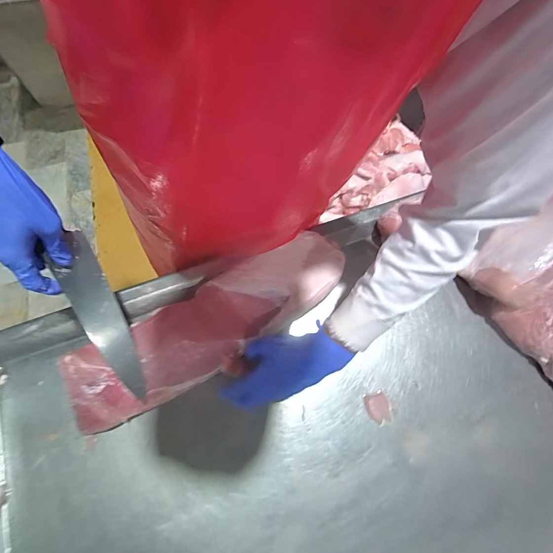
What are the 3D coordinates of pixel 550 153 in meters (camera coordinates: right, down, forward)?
(0.231, -0.104, 0.260)

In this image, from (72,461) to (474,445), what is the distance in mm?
609

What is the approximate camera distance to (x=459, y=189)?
11.33 inches

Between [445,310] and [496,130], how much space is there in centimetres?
39.0

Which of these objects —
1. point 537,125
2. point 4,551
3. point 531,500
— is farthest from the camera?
point 531,500

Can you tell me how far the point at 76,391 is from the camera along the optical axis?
433 millimetres

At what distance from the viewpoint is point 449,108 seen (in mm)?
266

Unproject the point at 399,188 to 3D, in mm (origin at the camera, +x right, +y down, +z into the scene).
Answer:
(320, -228, 804)

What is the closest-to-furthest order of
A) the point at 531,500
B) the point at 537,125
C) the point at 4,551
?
1. the point at 537,125
2. the point at 4,551
3. the point at 531,500

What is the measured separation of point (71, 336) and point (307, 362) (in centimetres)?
38.2

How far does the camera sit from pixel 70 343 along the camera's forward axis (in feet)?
1.663

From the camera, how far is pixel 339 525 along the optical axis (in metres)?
0.457

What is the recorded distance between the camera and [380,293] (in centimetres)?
36.4

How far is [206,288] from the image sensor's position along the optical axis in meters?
0.498

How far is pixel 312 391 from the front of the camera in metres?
0.517

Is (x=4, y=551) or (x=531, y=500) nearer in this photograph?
(x=4, y=551)

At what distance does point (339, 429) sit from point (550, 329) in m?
0.394

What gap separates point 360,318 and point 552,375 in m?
0.411

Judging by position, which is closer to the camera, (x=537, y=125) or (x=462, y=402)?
(x=537, y=125)

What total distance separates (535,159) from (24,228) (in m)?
0.482

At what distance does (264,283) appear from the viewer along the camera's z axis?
491 mm

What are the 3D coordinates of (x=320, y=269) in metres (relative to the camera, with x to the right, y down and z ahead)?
(0.071, -0.012, 0.501)

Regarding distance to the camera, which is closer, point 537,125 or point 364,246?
point 537,125
